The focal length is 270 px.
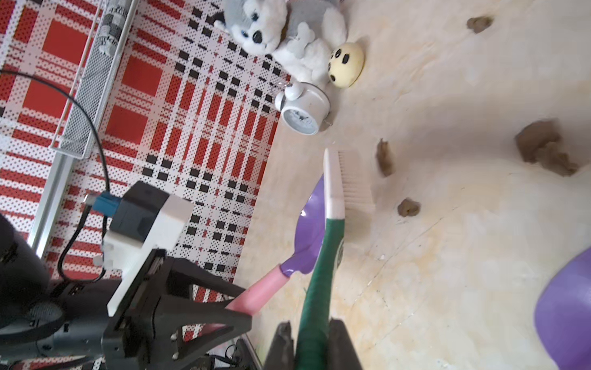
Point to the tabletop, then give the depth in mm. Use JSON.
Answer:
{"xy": [463, 76], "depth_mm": 278}

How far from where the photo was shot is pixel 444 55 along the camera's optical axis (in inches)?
12.18

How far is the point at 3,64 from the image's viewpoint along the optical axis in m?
0.556

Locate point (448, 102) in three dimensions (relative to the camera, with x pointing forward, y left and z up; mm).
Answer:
(285, -166, 82)

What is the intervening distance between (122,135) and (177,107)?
0.451 ft

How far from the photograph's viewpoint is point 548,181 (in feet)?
0.623

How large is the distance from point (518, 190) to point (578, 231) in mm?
45

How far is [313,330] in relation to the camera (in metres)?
0.087

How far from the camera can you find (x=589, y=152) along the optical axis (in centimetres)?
17.4

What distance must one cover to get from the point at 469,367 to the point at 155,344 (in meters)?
0.246

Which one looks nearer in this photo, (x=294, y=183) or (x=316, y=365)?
(x=316, y=365)

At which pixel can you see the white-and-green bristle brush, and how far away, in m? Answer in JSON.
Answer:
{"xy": [331, 202], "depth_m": 0.151}

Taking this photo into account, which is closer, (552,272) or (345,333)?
(345,333)

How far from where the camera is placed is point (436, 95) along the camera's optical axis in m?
0.303

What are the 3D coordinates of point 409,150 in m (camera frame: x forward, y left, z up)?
(0.316, -0.136, 0.038)

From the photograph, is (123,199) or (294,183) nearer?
(123,199)

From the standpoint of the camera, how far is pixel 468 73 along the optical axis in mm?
274

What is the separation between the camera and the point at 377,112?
0.389 meters

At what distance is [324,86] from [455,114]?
31.9 centimetres
